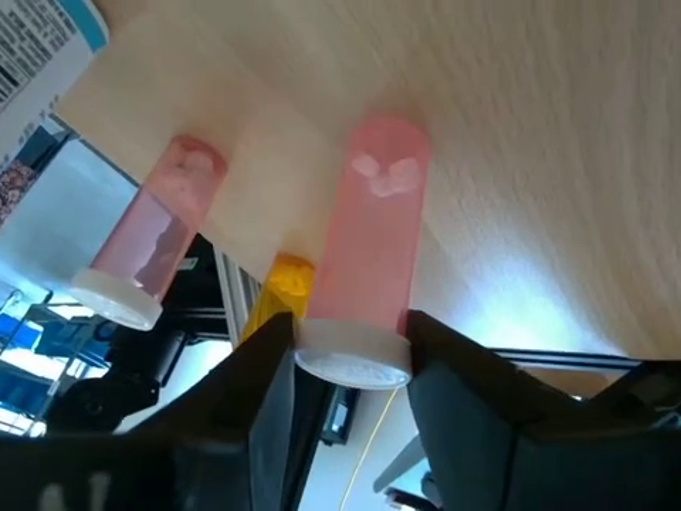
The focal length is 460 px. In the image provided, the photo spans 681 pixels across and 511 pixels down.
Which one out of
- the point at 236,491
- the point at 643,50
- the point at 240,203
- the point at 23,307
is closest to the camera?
the point at 236,491

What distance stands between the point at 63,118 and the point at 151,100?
0.173 ft

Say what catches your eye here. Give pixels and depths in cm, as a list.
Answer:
- white cap [352,355]: 9.0 cm

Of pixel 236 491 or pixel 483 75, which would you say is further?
pixel 483 75

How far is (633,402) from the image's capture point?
0.20 m

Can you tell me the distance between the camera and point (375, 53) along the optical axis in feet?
0.34

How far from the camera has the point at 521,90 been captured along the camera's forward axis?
0.10 meters

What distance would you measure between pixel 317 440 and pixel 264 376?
22.2cm

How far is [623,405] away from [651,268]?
8.0 centimetres

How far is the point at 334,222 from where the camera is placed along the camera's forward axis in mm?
113

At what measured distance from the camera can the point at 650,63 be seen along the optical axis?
9.2 centimetres

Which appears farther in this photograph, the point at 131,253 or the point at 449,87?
the point at 131,253

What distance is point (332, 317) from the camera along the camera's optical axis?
0.316 feet

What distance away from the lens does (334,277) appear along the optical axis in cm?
10.2

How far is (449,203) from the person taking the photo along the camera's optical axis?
0.15m

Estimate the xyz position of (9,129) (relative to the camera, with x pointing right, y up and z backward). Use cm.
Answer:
(-6.9, 2.6, -9.2)

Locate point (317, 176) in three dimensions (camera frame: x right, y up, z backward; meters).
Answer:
(-0.008, 0.026, -0.152)

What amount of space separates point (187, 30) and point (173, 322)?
1.236ft
